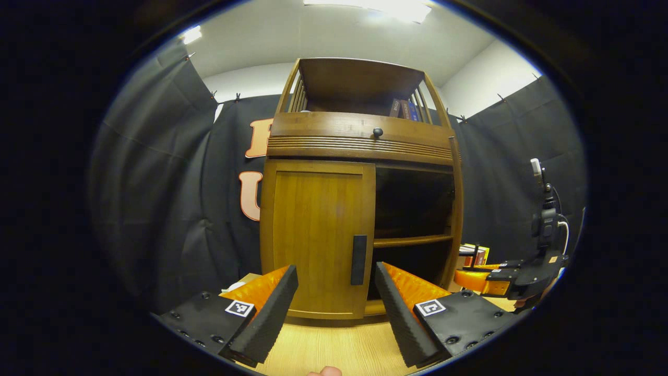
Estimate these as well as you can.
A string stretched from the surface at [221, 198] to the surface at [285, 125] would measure 81.4 cm.
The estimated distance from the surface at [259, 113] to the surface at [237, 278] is 134.3 cm.
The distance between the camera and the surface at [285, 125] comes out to 41.6 cm.
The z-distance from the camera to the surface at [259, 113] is 99.6 cm.
